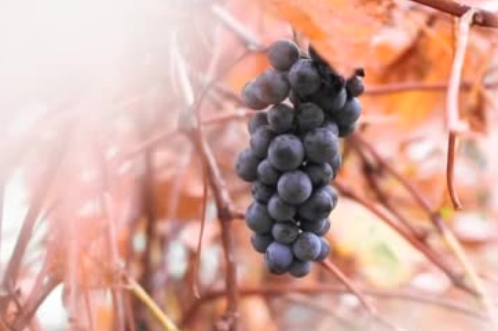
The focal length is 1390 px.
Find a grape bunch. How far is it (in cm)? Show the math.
Pixel: (295, 155)
Edge pixels: (284, 271), (311, 48)
Apparent size = √((311 - 284)² + (271 - 48)²) = 225 px
Real size ≈ 13.3 cm
Distance = focal length · real size / apparent size = 1390 · 13.3 / 225 = 82.2 cm
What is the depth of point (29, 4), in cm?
75.7
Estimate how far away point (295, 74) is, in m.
0.796
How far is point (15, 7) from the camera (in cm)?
75.9
